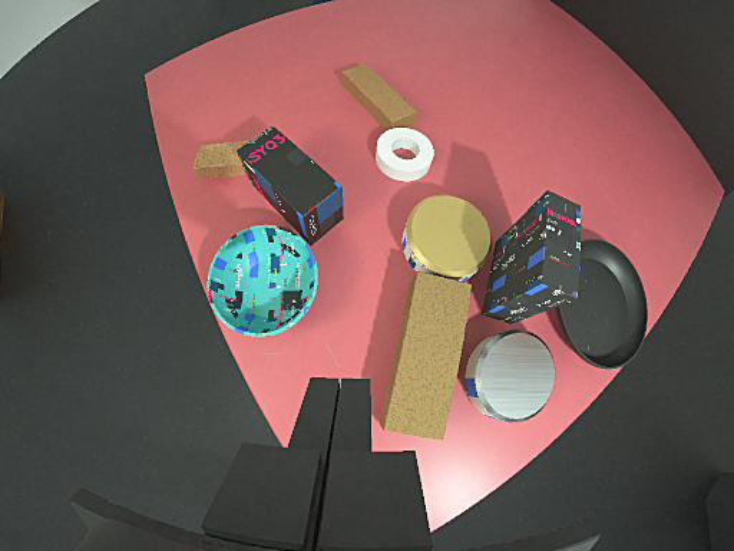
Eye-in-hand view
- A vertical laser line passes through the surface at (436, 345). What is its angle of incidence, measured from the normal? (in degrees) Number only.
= 0
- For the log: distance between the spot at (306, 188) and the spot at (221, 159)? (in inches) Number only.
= 5.2
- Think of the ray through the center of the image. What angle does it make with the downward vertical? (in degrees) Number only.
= 17
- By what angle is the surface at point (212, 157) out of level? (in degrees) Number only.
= 0
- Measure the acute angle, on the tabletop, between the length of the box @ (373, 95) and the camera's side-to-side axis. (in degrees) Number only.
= 57
